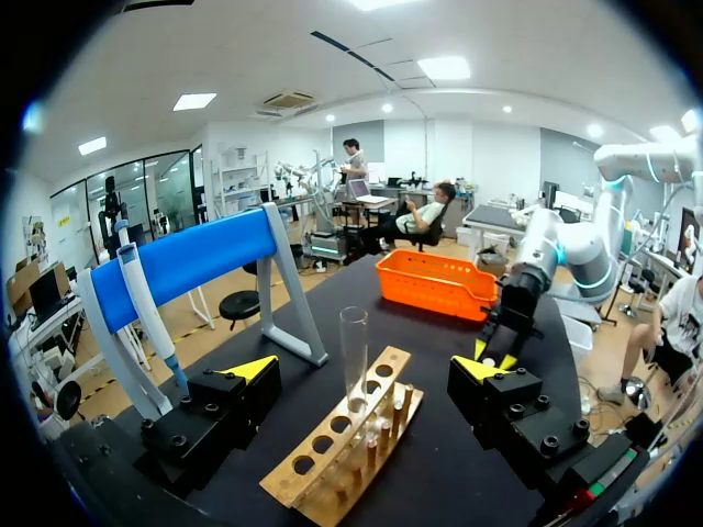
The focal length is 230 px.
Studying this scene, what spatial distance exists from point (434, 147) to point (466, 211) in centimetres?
203.7

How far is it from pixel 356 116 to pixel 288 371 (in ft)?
18.686

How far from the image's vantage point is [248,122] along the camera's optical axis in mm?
3808

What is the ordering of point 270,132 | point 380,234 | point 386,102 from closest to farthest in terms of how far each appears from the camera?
point 380,234 → point 386,102 → point 270,132

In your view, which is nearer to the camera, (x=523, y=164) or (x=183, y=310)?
(x=183, y=310)

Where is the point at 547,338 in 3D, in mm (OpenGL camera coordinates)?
(423, -147, -395)

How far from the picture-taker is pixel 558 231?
35.7 centimetres

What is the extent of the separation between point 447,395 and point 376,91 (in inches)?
170.90

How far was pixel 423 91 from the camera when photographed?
277.7 cm

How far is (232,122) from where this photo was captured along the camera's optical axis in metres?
3.510

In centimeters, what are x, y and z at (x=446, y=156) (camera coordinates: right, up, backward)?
(180.9, 254.8, -433.8)

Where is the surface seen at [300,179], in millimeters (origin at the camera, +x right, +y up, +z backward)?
(-762, 1168, -2627)

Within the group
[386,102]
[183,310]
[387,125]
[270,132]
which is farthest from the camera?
[387,125]

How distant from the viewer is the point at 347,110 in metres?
3.988

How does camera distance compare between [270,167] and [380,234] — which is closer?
[380,234]

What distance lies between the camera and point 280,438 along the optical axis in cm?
24.8

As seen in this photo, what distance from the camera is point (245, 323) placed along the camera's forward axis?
1.729 metres

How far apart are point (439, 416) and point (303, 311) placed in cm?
26.4

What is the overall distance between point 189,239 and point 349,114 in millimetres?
5447

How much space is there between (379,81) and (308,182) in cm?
205.9

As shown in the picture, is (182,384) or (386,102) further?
(386,102)

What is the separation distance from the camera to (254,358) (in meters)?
0.391

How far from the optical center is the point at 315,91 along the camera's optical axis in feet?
9.582
